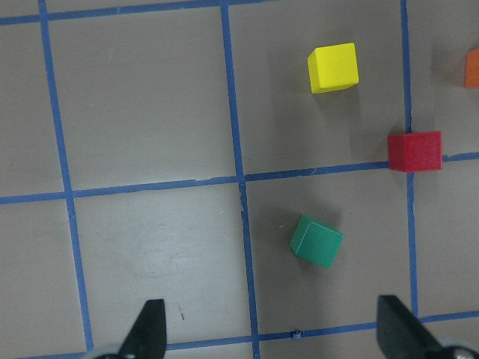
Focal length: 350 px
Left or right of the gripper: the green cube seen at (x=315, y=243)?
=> Right.
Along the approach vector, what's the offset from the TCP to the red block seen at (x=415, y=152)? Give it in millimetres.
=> 290 mm.
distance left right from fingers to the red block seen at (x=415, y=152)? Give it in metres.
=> Right by 0.209 m.
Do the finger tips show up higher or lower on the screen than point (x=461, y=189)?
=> Lower.
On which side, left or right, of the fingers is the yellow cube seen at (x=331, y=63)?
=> Right.
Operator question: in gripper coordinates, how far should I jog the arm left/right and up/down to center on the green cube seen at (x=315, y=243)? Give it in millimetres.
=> Right by 83 mm, down by 55 mm.
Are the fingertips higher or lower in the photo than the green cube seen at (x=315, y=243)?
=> Lower.
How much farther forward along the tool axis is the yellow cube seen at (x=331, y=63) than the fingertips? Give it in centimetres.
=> 28.8 cm.
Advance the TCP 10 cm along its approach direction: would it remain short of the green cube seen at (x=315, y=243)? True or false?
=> True.
